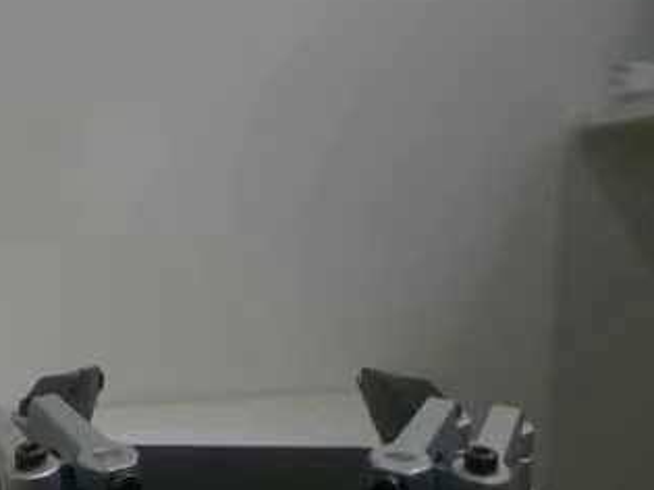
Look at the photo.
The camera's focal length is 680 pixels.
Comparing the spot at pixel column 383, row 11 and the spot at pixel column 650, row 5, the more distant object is the spot at pixel column 650, row 5.
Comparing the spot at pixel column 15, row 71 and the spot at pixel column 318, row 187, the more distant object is the spot at pixel column 318, row 187.
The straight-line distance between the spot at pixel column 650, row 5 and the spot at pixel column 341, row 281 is 49.4 centimeters.
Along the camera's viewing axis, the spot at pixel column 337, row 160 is 73.9 centimeters out.
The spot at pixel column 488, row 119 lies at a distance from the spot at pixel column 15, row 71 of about 51.3 centimeters.
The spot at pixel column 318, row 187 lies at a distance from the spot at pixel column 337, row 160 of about 3.6 centimeters.
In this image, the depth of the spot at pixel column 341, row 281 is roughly 75.2 centimeters.
